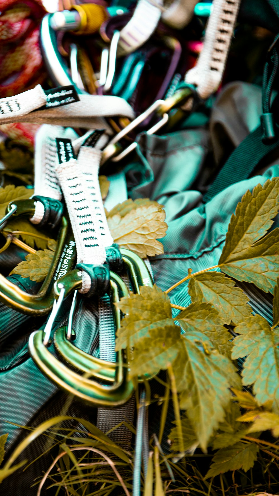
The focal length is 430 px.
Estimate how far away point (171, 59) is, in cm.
52.3
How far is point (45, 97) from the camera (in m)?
0.37
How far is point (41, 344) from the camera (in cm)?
29.0
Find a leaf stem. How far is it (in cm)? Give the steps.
Position in the image: (177, 407)
Edge pixels: (170, 363), (182, 453)
Size in the image = √((182 − 170)² + (453 − 363)²) = 91 px
Actual size ≈ 5.6 cm
Depth = focal length × actual size / size in the image = 430 × 5.6 / 91 = 26.5 cm
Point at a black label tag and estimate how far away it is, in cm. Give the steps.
Position in the image: (60, 96)
Edge pixels: (40, 107), (76, 92)
Size in the image = √((76 − 40)² + (107 − 92)²) = 39 px
Actual size ≈ 3.4 cm
Depth = focal length × actual size / size in the image = 430 × 3.4 / 39 = 37.5 cm
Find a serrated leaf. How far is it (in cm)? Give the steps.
Position in the image: (203, 386)
Edge pixels: (196, 332), (205, 449)
Size in the image = √((205 − 196)² + (449 − 332)²) = 117 px
Actual size ≈ 7.4 cm
Depth = focal length × actual size / size in the image = 430 × 7.4 / 117 = 27.2 cm
